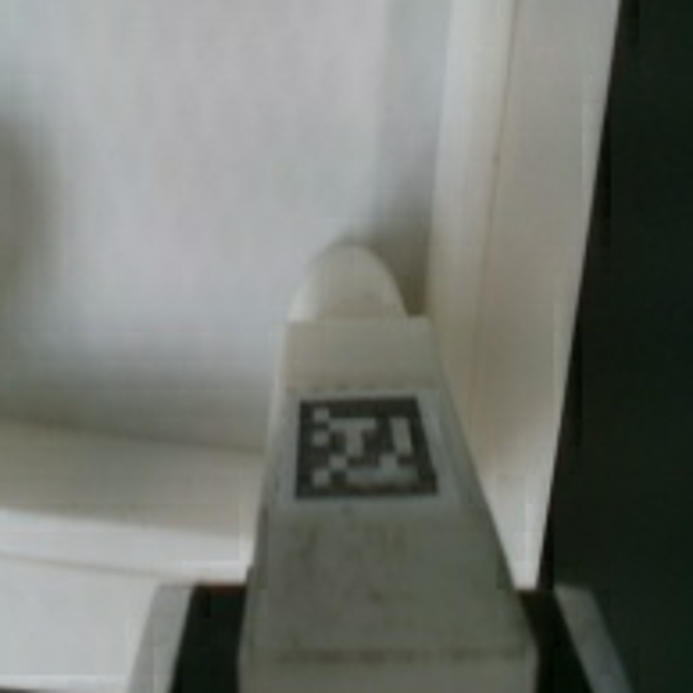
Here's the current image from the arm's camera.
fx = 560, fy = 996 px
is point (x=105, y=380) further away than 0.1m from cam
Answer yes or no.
yes
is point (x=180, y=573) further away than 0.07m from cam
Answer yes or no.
yes
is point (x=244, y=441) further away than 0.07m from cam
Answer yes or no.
yes
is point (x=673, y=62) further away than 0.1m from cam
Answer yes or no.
yes
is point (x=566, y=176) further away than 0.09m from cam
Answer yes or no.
yes
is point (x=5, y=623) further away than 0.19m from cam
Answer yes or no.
no
